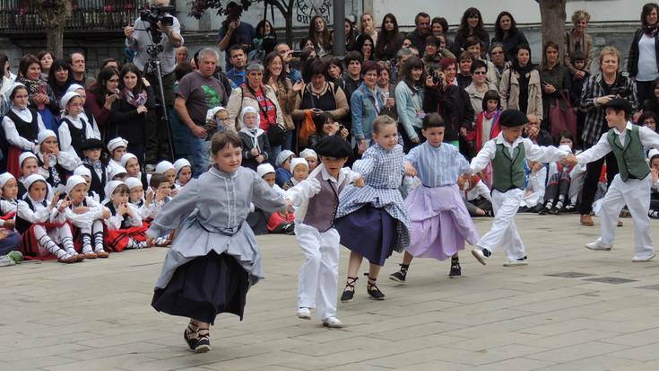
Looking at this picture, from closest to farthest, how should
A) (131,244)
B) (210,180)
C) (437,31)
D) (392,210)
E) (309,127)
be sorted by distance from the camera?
(210,180), (392,210), (131,244), (309,127), (437,31)

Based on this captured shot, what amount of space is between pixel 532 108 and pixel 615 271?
6.55m

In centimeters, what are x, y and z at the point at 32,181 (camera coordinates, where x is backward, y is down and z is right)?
(-1340, -4, -313)

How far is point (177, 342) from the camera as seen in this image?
8.91 meters

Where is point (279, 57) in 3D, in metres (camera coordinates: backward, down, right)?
(-16.77, -1.68, -0.66)

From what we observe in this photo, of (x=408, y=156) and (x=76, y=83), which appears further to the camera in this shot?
(x=76, y=83)

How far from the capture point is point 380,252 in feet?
34.3

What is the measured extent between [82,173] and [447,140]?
5282 millimetres

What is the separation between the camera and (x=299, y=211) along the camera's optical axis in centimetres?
976

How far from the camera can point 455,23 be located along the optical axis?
87.0 feet

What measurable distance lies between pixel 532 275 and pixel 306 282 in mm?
2940

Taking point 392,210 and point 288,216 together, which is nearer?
point 392,210

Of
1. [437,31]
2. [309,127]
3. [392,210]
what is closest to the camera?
[392,210]

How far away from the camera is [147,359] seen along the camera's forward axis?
8320mm

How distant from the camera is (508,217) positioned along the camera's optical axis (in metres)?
12.0

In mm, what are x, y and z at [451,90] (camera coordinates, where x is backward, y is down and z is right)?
(-17125, -1283, 1645)

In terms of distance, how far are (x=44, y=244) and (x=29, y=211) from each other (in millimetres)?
384

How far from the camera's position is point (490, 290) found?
1084cm

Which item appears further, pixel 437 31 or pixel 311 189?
pixel 437 31

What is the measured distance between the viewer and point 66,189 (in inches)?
533

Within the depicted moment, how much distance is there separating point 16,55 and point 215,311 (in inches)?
969

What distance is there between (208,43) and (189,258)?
21503 mm

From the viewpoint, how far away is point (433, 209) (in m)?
11.6
